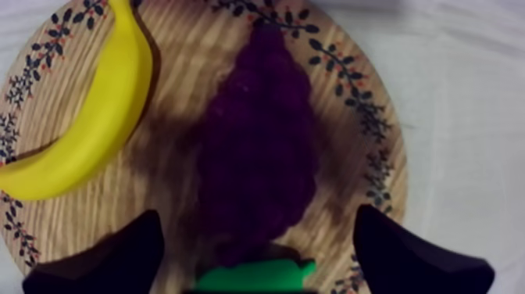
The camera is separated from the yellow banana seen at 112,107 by 13.8 cm.
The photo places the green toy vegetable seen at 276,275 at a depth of 17.3 cm.
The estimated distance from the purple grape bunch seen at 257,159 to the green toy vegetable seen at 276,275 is 8.0 cm.
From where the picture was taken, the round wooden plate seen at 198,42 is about 16.3 cm away.
